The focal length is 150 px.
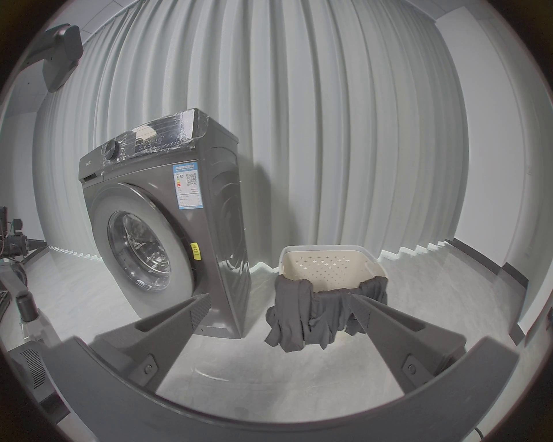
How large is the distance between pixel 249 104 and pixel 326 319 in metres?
1.097

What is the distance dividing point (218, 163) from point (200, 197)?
0.144 metres

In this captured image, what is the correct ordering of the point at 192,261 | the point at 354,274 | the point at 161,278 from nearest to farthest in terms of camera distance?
1. the point at 192,261
2. the point at 161,278
3. the point at 354,274

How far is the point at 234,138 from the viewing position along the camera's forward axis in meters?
0.586

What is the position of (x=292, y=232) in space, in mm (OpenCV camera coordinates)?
(108, 82, 1026)

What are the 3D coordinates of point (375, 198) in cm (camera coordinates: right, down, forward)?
(69.9, -16.0, 94.9)

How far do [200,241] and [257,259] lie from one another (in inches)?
28.98

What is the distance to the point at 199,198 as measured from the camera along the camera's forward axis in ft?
1.087

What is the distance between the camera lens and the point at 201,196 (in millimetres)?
330

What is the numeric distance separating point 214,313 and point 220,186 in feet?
1.475

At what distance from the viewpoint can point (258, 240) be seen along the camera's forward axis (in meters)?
1.037

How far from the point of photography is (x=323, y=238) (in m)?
1.023

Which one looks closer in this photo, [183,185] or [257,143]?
[183,185]

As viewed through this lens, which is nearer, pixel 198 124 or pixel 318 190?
pixel 198 124

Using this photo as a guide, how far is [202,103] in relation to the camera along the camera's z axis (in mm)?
654

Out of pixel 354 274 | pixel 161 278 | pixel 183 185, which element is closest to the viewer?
pixel 183 185

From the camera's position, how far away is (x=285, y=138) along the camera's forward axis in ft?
2.666

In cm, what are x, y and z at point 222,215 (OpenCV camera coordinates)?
(-16.8, -1.6, 44.7)

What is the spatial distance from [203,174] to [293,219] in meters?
0.737

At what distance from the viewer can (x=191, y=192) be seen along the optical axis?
325 millimetres

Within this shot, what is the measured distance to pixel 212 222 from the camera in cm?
37.1

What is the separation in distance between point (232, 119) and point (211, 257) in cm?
71.6

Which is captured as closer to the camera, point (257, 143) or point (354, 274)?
point (354, 274)
